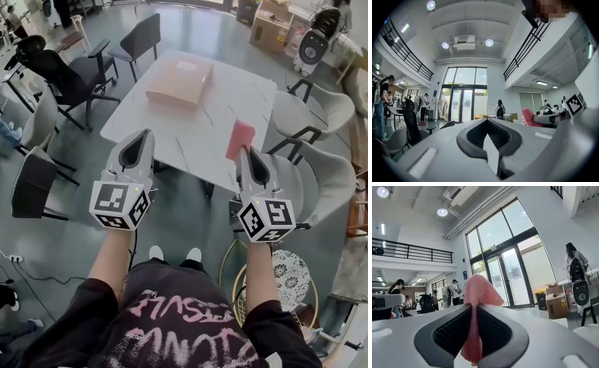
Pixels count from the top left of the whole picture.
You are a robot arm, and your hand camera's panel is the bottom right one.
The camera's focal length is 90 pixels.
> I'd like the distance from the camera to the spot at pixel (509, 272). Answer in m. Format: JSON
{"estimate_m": 3.524}
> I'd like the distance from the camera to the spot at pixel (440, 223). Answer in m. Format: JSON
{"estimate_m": 4.805}
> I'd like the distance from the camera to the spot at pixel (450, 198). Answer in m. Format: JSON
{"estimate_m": 2.532}
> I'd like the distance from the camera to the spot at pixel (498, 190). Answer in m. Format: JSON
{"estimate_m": 2.687}
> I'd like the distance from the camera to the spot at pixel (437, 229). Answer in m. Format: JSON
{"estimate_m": 4.637}
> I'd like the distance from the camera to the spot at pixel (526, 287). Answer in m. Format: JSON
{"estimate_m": 3.154}
